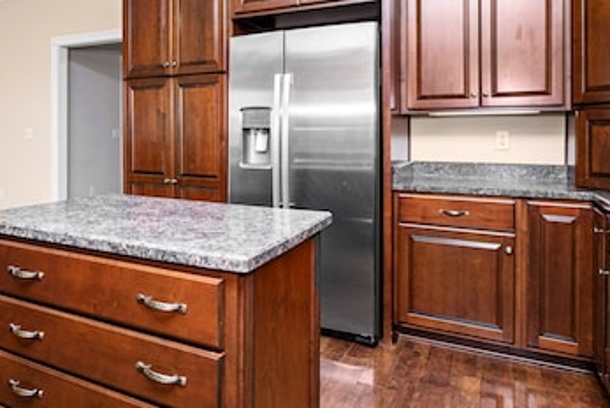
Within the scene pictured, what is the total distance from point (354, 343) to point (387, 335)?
19 centimetres

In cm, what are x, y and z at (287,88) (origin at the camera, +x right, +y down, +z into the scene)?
(-12, -67, 304)

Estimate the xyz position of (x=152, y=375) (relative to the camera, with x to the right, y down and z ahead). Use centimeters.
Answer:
(-36, 40, 120)

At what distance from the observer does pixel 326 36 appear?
2948 millimetres

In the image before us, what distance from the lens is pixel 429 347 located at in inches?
122

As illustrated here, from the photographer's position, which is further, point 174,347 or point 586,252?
point 586,252

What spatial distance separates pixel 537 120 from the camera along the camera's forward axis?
132 inches

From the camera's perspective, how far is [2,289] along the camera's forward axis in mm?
1427

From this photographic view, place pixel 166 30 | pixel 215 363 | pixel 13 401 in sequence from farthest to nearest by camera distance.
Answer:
pixel 166 30
pixel 13 401
pixel 215 363

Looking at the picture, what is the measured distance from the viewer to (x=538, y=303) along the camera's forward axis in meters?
2.89

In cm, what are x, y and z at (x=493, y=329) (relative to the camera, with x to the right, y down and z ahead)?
(93, 64, 297)

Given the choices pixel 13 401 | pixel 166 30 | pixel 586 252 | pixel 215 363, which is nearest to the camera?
pixel 215 363

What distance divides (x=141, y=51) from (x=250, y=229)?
8.18ft

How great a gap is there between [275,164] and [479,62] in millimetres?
1233

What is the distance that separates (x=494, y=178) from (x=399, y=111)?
28.4 inches

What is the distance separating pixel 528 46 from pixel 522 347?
1.54 metres

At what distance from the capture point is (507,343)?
296 centimetres

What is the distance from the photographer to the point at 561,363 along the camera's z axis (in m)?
2.92

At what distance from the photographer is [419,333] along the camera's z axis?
3157 mm

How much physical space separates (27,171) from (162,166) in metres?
2.87

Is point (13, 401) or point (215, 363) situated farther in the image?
point (13, 401)

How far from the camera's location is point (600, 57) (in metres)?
2.73

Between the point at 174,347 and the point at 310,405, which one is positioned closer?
the point at 174,347
